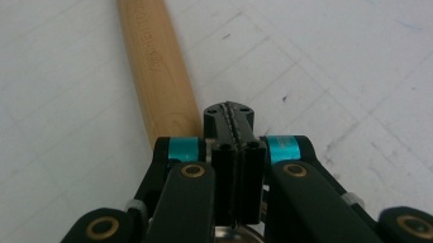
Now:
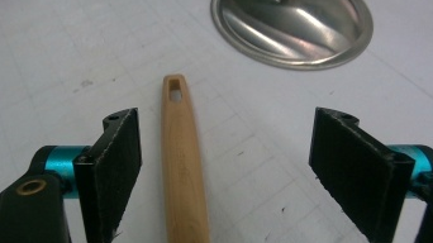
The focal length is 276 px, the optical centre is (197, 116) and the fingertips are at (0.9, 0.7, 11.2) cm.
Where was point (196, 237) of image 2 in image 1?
[183, 132]
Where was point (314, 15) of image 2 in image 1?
out of view
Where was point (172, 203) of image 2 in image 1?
[146, 97]
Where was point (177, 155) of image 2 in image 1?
[142, 37]
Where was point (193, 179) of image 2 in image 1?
[168, 64]
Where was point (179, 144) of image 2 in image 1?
[142, 24]
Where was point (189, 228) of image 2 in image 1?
[172, 124]
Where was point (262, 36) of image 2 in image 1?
out of view
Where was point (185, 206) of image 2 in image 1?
[163, 97]
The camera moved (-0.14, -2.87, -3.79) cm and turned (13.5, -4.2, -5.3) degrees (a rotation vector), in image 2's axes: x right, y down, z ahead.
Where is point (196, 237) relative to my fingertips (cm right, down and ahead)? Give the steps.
Same point in image 1: (183, 132)
Lens distortion: small
With the camera's turn undone = (183, 132) rotated by (-13.5, 4.2, 5.3) degrees = (199, 199)
Disparity in y = 199 − 237 = -38 px
Pixels from centre = 199 − 116 = 83 px
Depth = (focal length × move down − pixels from centre × move ahead) / disparity = (276 × (-2.87) − 83 × (-3.79)) / (-38) = (-792.12 − (-314.57)) / (-38) = -477.55 / (-38) = 12.6 cm
Right of the camera = (x − centre x) × depth / focal length = (196 − 197) × 12.6 / 276 = 0.0 cm
Down from the camera = (y − centre y) × depth / focal length = (237 − 116) × 12.6 / 276 = 5.5 cm
Offset = (right, down, depth) − fingertips = (0.0, 5.5, 12.6) − (0.9, 0.7, 11.2) = (-0.9, 4.8, 1.4) cm
Between the fingers? no
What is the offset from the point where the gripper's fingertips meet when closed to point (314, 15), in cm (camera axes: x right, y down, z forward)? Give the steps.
Same point in image 1: out of view, so can't triangulate
Depth ≈ 23.3 cm
Right of the camera = (x − centre x) × depth / focal length = (314 − 197) × 23.3 / 276 = 9.9 cm
Down from the camera = (y − centre y) × depth / focal length = (15 − 116) × 23.3 / 276 = -8.5 cm
Offset = (right, down, depth) − fingertips = (9.9, -8.5, 23.3) − (0.9, 0.7, 11.2) = (9.0, -9.2, 12.1) cm
Between the fingers? no
